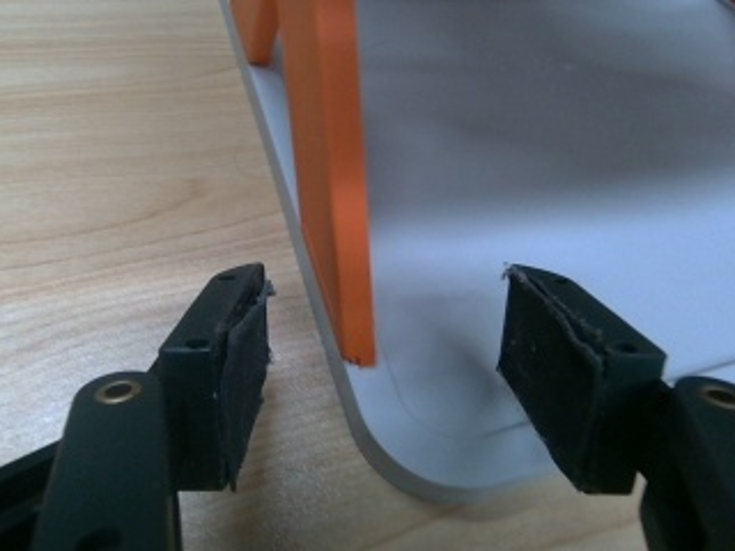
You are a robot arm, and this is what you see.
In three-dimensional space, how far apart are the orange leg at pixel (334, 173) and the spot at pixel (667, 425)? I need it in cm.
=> 6.3
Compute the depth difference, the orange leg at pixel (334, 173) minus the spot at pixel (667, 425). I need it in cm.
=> 2.3
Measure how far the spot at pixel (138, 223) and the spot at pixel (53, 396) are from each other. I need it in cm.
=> 4.9
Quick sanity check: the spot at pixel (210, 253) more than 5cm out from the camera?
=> yep
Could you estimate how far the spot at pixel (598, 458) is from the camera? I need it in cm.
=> 7.2
